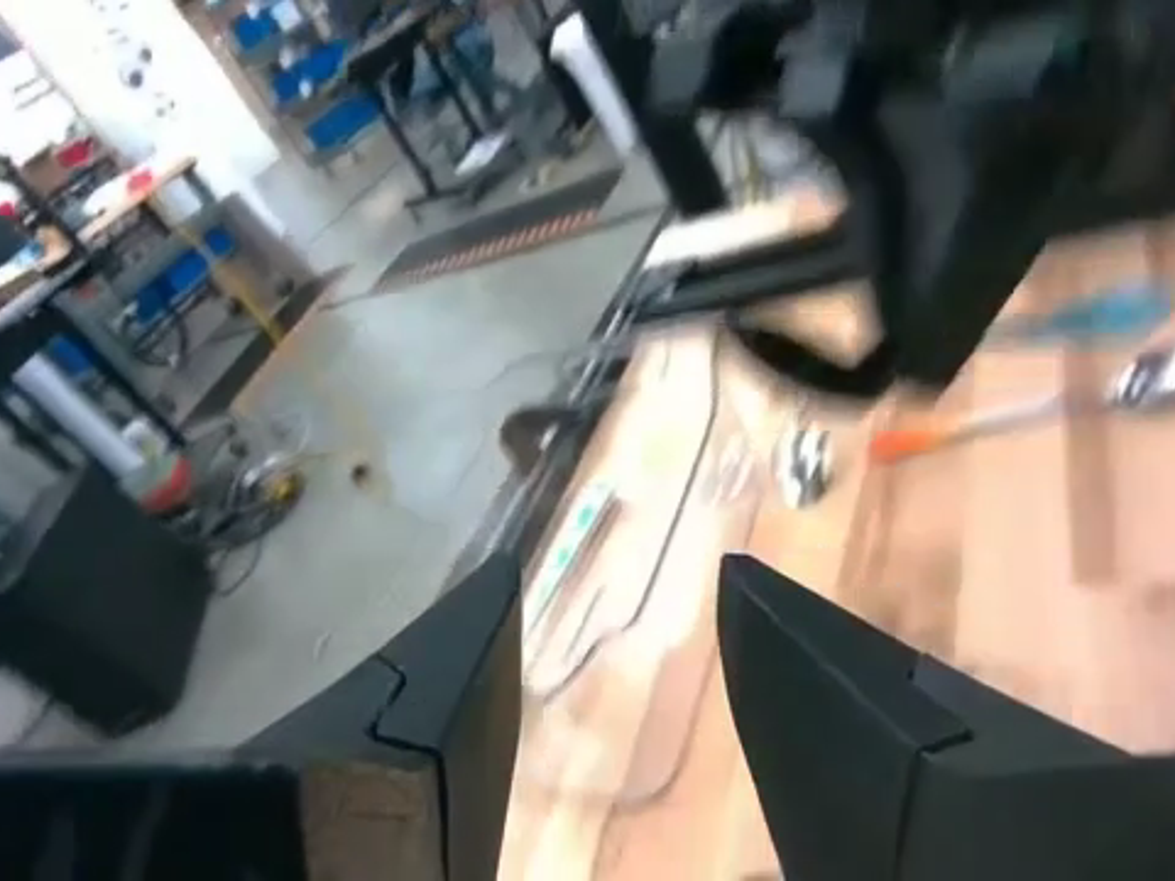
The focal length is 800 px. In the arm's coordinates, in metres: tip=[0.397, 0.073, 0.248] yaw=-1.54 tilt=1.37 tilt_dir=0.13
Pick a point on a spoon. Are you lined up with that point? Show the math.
Spoon: at (1166, 375)
Where the gripper would land if lowered vertically: below the image
Offset right in the image ≈ 0.213 m
Offset up in the image ≈ 0.267 m
Image right, in the arm's axes = (cos(yaw), sin(yaw)) = (cos(-1.54), sin(-1.54)) = (0.031, -1.000)
Image up, in the arm's axes = (-sin(yaw), cos(yaw)) = (1.000, 0.031)
Move = offset right · image right + offset up · image up = 0.213 · (0.031, -1.000) + 0.267 · (1.000, 0.031) = (0.274, -0.205) m
New position = tip + move = (0.397, 0.073) + (0.274, -0.205) = (0.671, -0.132) m
Distance to move = √(0.274² + (-0.205)²) = 0.342 m
Lined up (within 0.02 m)? 0.342 ≥ 0.02, so no
